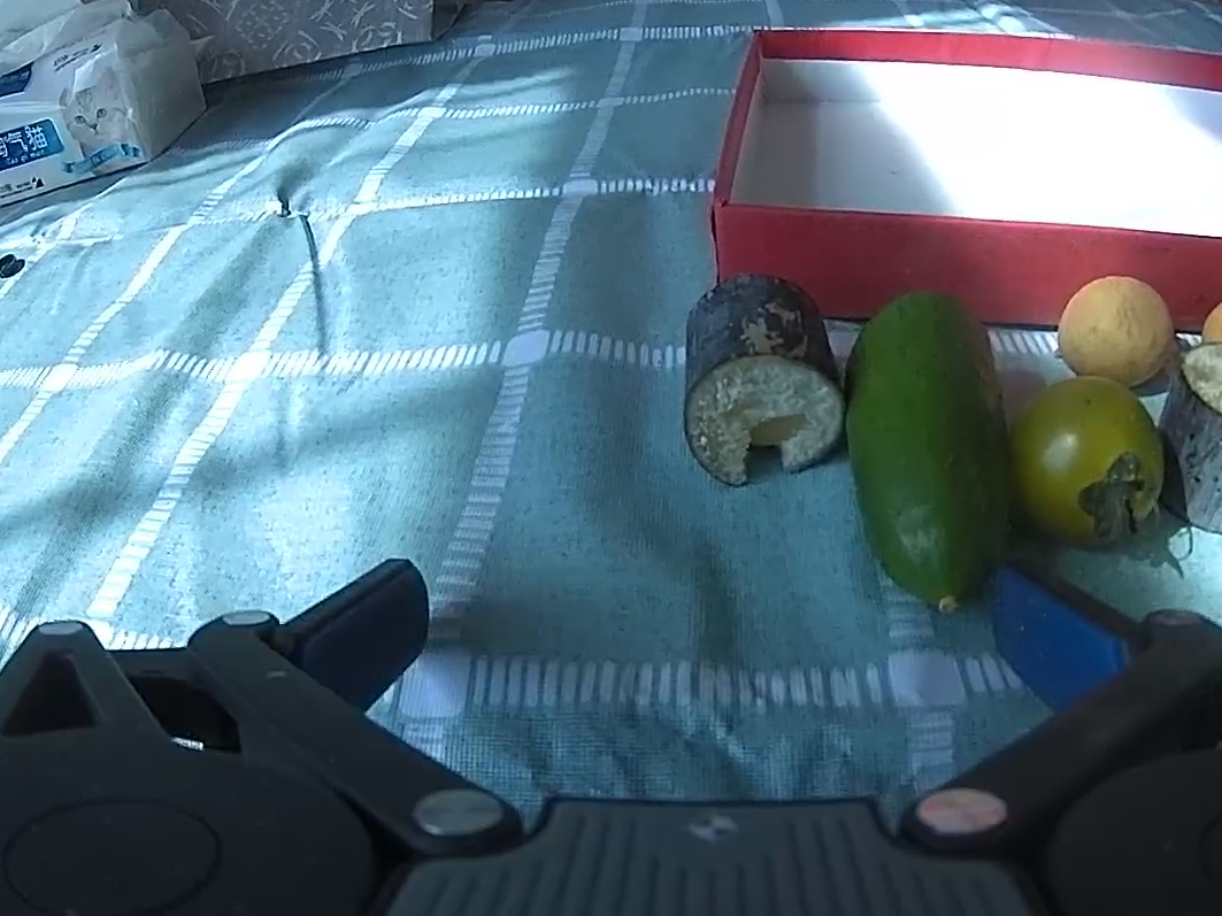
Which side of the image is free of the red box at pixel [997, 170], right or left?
left
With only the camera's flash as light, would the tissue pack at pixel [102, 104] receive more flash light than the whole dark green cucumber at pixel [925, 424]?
no
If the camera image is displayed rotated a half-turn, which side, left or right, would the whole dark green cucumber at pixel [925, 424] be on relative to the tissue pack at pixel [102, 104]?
left
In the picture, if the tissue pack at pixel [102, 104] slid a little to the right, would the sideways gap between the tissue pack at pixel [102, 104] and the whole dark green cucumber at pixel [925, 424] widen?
no
